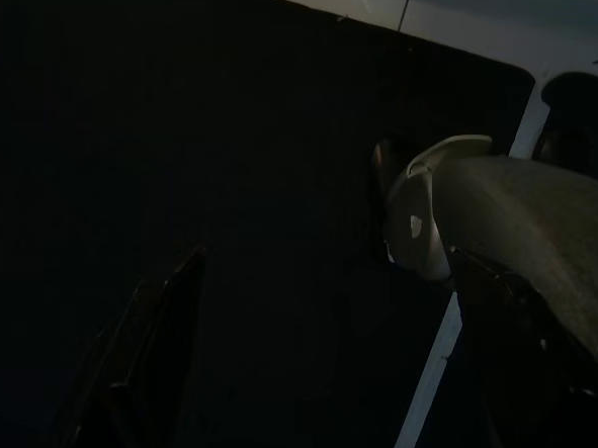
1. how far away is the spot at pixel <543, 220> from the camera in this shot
The camera is 13.1 cm from the spot at pixel <543, 220>.
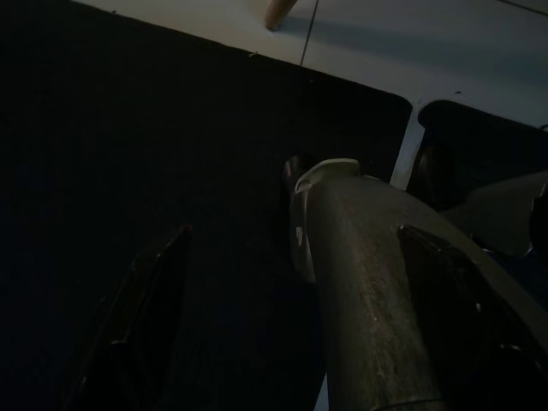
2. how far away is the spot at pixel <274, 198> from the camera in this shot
The camera is 60.4 cm from the spot at pixel <274, 198>.
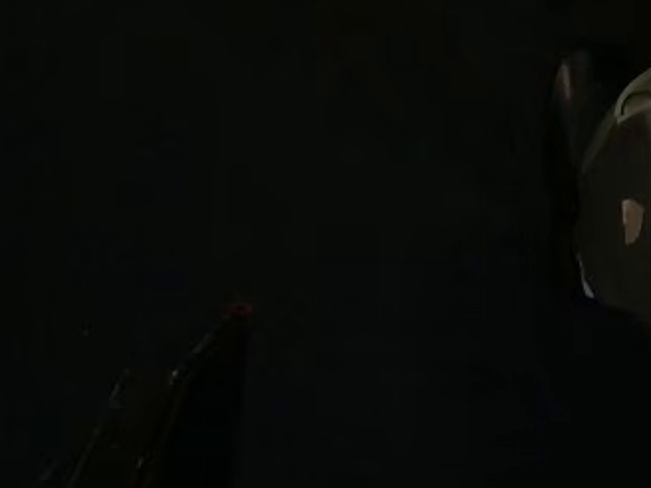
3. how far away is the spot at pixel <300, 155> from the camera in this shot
The camera is 61.3 cm from the spot at pixel <300, 155>.
